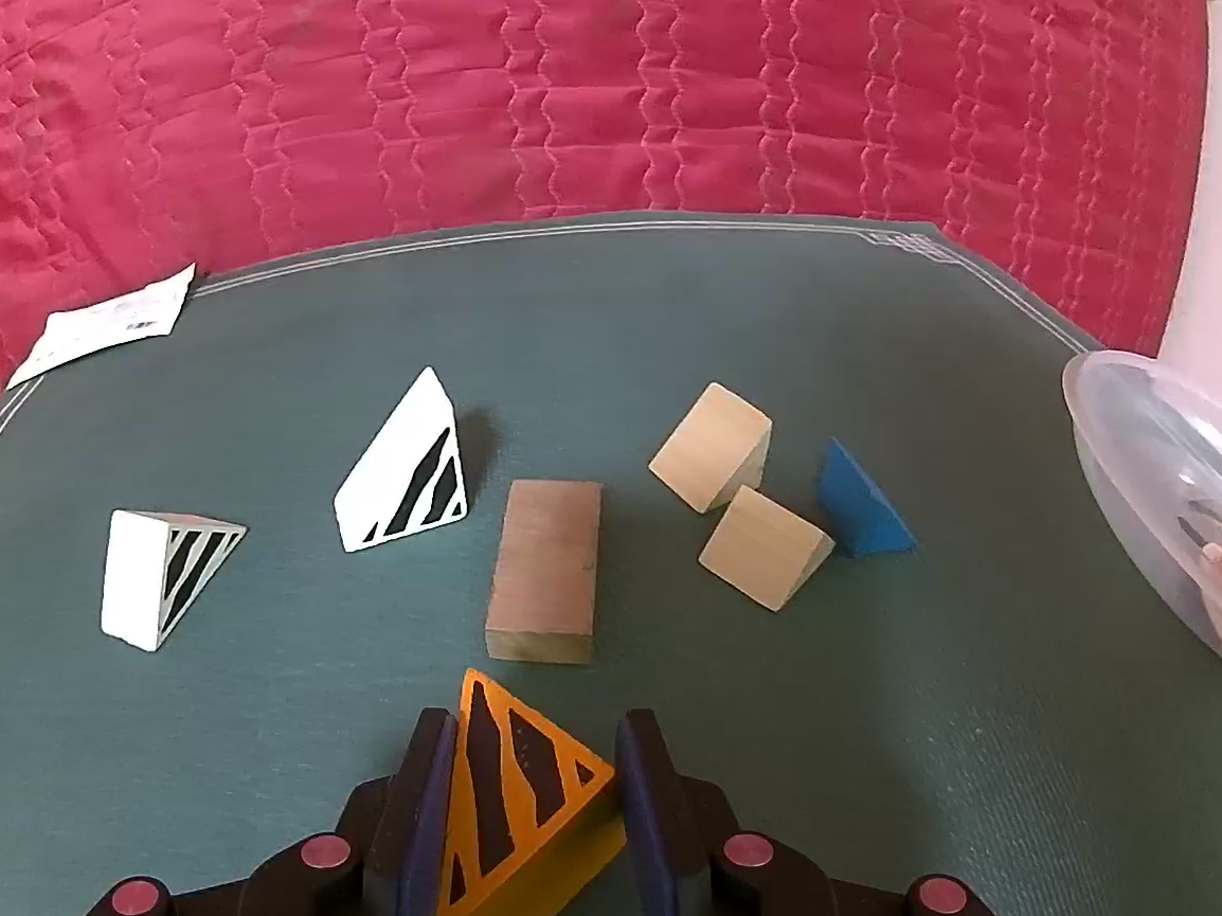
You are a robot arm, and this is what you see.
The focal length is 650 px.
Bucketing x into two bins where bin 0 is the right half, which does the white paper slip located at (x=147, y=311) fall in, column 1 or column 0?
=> column 1
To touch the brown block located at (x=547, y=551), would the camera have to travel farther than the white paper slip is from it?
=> no
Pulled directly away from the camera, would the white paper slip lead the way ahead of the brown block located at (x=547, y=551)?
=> yes
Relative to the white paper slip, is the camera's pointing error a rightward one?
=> yes
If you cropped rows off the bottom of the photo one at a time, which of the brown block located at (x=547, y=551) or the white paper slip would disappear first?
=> the brown block
